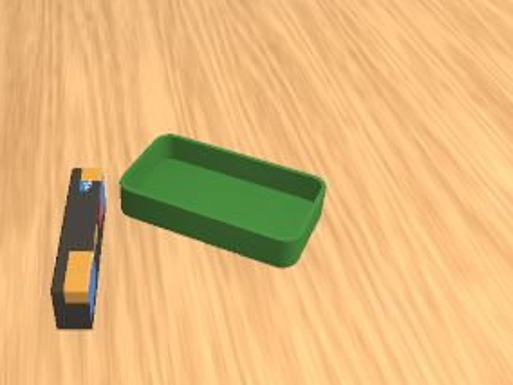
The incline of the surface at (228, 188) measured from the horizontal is 0°.
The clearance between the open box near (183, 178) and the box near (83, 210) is 0.7 centimetres.
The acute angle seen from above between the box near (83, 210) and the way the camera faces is 9°.
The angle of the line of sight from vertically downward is 51°.
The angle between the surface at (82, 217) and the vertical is 90°.
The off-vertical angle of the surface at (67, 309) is 0°.
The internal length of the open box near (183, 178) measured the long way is 8.2 centimetres.
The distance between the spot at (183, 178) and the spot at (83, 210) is 6.7 centimetres.
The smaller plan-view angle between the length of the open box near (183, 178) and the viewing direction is 72°.
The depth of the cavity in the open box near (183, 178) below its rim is 1.4 centimetres.
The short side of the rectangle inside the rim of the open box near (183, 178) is 4.4 centimetres.
